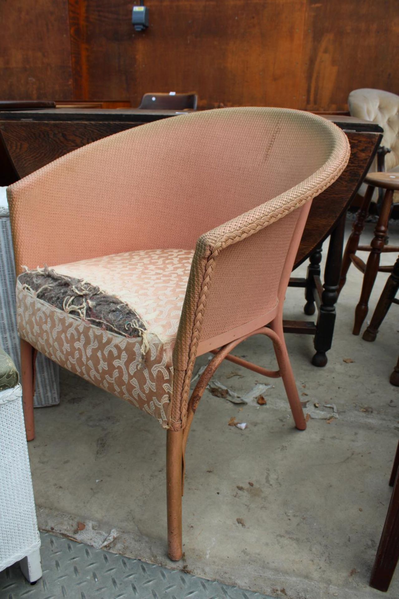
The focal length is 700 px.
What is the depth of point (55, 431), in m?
2.198
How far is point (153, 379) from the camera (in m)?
1.596
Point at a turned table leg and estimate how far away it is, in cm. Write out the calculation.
Position in the image: (329, 294)
Endpoints: (319, 365), (343, 214)
Size in pixels = sqrt((343 - 319)**2 + (365 - 214)**2) = 153 px
Real size ~ 56.6 cm
Distance = focal length * real size / size in pixels = 700 * 56.6 / 153 = 259.0 cm
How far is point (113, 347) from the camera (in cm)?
165.4
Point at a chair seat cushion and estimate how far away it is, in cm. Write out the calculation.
Position in the image: (110, 321)
Endpoints: (16, 283), (173, 345)
Size in pixels = sqrt((173 - 16)**2 + (345 - 283)**2) = 169 px
Real size ~ 42.2 cm
Distance = focal length * real size / size in pixels = 700 * 42.2 / 169 = 174.8 cm
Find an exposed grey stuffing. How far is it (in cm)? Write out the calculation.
Position in the image: (84, 301)
Endpoints: (22, 274), (145, 330)
Size in pixels = sqrt((145 - 22)**2 + (330 - 274)**2) = 135 px
Real size ~ 33.8 cm
Distance = focal length * real size / size in pixels = 700 * 33.8 / 135 = 175.3 cm
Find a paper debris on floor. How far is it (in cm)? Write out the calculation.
Position in the image: (94, 535)
Endpoints: (74, 531), (114, 539)
Size in pixels = sqrt((114 - 74)**2 + (539 - 531)**2) = 41 px
Real size ~ 10.7 cm
Distance = focal length * real size / size in pixels = 700 * 10.7 / 41 = 182.7 cm
